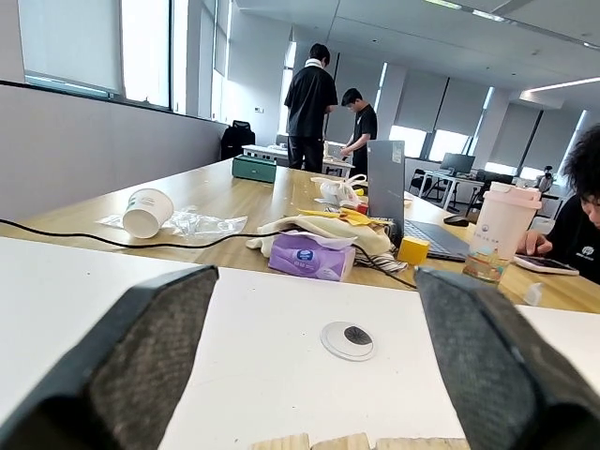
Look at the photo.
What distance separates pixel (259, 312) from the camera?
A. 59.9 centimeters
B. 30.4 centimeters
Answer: B
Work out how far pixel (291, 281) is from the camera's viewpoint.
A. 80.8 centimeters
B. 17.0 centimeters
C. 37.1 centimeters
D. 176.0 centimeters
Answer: C
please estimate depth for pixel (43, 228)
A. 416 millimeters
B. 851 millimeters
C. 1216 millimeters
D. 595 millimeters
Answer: A
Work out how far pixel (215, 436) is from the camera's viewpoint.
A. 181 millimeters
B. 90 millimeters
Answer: A
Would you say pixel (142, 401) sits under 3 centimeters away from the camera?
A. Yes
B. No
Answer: B
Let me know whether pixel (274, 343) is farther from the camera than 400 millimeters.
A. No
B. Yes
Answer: A
